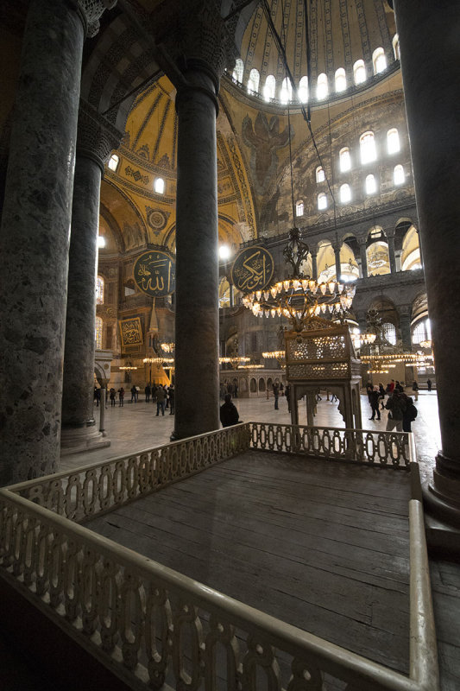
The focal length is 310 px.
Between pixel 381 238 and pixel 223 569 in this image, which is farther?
pixel 381 238

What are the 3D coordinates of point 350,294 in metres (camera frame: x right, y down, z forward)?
(3.45, -1.46, 8.87)

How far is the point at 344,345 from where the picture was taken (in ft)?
18.5

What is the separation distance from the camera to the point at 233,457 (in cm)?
457

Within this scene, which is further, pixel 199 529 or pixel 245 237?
pixel 245 237

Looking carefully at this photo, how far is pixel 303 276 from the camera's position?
8.40m

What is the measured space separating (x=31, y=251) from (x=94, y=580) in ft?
8.09

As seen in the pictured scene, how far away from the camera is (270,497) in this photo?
3057 millimetres

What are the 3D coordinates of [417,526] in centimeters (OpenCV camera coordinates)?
(97, 94, 161)

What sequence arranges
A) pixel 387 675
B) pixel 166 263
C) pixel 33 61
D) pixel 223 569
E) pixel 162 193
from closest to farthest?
pixel 387 675 → pixel 223 569 → pixel 33 61 → pixel 166 263 → pixel 162 193

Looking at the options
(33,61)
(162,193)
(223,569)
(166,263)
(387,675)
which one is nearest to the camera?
(387,675)

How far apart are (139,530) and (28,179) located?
312 centimetres

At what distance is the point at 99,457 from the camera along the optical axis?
15.7ft

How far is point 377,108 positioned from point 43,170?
23708mm

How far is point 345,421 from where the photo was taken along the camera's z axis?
5.32 metres

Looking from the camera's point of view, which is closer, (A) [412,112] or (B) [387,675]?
(B) [387,675]

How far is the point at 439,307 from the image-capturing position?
244 centimetres

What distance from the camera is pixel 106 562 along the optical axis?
4.72 ft

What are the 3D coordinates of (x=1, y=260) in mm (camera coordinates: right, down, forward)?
(-1915, -712, 2604)

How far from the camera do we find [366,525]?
2465 mm

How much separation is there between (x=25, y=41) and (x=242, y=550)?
504cm

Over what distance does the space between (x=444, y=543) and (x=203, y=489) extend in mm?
2122

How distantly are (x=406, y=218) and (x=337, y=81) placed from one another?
10.3 metres
